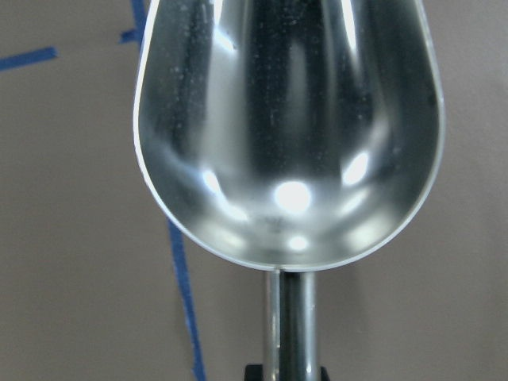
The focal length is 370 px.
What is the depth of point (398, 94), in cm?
11.6
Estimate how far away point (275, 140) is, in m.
0.13
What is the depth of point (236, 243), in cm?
11.2
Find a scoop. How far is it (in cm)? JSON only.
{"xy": [290, 115], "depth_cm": 13.2}
